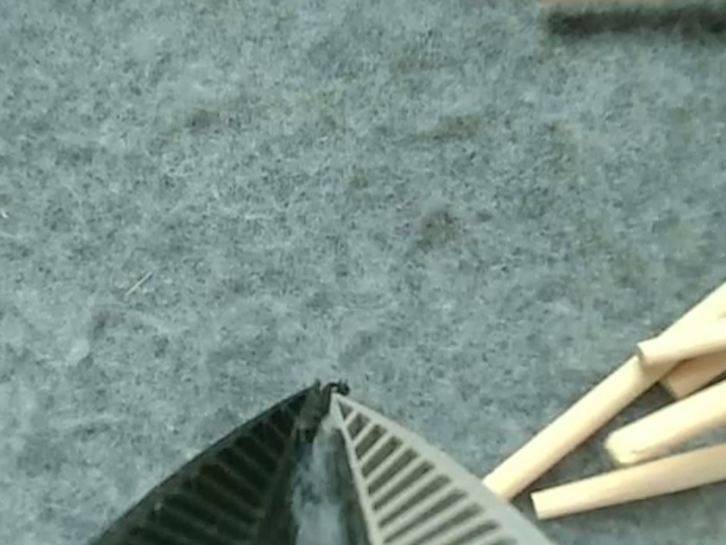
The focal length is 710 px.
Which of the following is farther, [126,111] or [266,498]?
[126,111]

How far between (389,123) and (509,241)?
3.2 centimetres

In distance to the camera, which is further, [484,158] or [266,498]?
[484,158]

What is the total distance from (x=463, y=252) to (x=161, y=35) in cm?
7.4

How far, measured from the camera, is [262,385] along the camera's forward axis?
13.2 cm

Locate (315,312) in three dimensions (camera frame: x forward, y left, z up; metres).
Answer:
(0.132, 0.009, -0.008)

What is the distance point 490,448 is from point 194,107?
0.281ft

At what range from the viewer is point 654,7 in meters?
0.133

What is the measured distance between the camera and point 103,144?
141 mm

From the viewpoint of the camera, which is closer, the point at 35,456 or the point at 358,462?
the point at 358,462

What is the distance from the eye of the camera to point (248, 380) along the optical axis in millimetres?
132

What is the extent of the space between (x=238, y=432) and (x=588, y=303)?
0.065m

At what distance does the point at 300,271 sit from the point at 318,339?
13 mm

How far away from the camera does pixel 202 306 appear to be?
0.135 m

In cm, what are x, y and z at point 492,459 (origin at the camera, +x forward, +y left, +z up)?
(12.7, -2.3, -3.3)

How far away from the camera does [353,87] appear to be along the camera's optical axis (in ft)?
0.449

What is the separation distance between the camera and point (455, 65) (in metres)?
0.135

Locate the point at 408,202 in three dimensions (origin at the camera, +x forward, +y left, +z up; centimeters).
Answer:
(13.3, -0.8, 1.3)

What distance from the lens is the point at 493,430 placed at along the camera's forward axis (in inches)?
5.00

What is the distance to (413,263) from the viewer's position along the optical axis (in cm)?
13.2

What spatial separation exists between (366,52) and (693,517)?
0.102m
